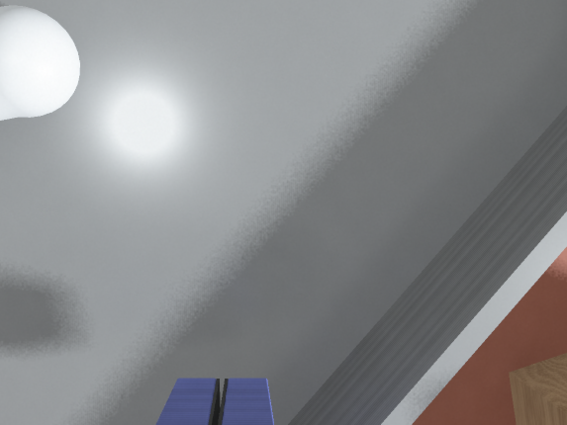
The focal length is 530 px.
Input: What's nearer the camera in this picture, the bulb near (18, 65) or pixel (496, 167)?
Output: The bulb near (18, 65).
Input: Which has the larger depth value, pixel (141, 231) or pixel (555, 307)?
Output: Pixel (555, 307).
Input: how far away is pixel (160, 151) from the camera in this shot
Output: 12.3 centimetres.
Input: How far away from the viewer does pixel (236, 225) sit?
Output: 13.0 centimetres.
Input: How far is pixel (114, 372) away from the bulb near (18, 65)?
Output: 7.4 centimetres.
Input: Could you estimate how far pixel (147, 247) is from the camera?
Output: 12.6 centimetres.
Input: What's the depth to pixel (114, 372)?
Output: 12.9 centimetres.
